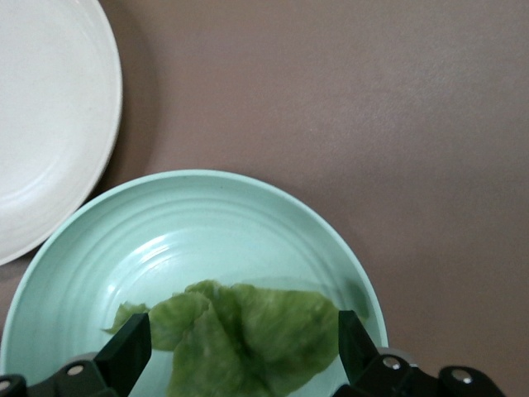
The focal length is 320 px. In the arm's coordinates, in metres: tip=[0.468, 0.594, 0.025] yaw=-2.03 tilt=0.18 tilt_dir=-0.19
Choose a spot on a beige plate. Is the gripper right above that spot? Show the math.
Beige plate: pixel (49, 123)
Going straight down, the gripper lands at: (245, 316)
Offset right in the image: about -0.117 m
Offset up in the image: about 0.107 m
Image right, in the arm's axes = (cos(yaw), sin(yaw)) = (cos(-2.03), sin(-2.03)) = (-0.443, -0.896)
Image up, in the arm's axes = (-sin(yaw), cos(yaw)) = (0.896, -0.443)
Move = offset right * image right + offset up * image up = -0.117 * (-0.443, -0.896) + 0.107 * (0.896, -0.443) = (0.148, 0.057) m
Goal = tip + move = (0.468, 0.594) + (0.148, 0.057) = (0.616, 0.651) m
Distance to move = sqrt(0.148^2 + 0.057^2) = 0.159 m
Lined up (within 0.02 m)? 0.159 >= 0.02, so no
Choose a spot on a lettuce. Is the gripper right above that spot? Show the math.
Lettuce: pixel (247, 330)
Going straight down, the gripper lands at: (245, 316)
Offset right in the image: about 0.001 m
Offset up in the image: about -0.007 m
Image right, in the arm's axes = (cos(yaw), sin(yaw)) = (cos(-2.03), sin(-2.03)) = (-0.443, -0.896)
Image up, in the arm's axes = (-sin(yaw), cos(yaw)) = (0.896, -0.443)
Move = offset right * image right + offset up * image up = 0.001 * (-0.443, -0.896) + (-0.007) * (0.896, -0.443) = (-0.007, 0.002) m
Goal = tip + move = (0.468, 0.594) + (-0.007, 0.002) = (0.461, 0.596) m
Distance to move = sqrt((-0.007)^2 + 0.002^2) = 0.007 m
Lined up (within 0.02 m)? 0.007 < 0.02, so yes
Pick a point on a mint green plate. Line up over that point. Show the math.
Mint green plate: pixel (190, 239)
Going straight down, the gripper lands at: (245, 316)
Offset right in the image: about -0.032 m
Offset up in the image: about 0.039 m
Image right, in the arm's axes = (cos(yaw), sin(yaw)) = (cos(-2.03), sin(-2.03)) = (-0.443, -0.896)
Image up, in the arm's axes = (-sin(yaw), cos(yaw)) = (0.896, -0.443)
Move = offset right * image right + offset up * image up = -0.032 * (-0.443, -0.896) + 0.039 * (0.896, -0.443) = (0.049, 0.011) m
Goal = tip + move = (0.468, 0.594) + (0.049, 0.011) = (0.517, 0.605) m
Distance to move = sqrt(0.049^2 + 0.011^2) = 0.050 m
Lined up before the move (within 0.02 m)? 0.050 >= 0.02, so no
